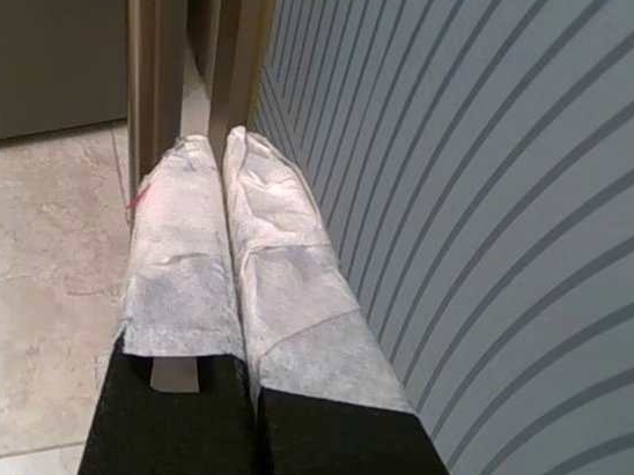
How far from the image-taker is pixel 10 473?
67.0 cm

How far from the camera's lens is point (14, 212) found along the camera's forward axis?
82.8 cm

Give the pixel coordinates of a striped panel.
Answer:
[572, 116]

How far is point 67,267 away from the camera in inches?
31.68

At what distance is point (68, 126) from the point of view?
2.865 feet

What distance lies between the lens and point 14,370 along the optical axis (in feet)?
2.38

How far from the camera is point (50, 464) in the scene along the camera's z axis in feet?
2.24

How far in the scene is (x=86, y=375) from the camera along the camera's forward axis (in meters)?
0.74

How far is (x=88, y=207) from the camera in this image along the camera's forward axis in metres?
0.85
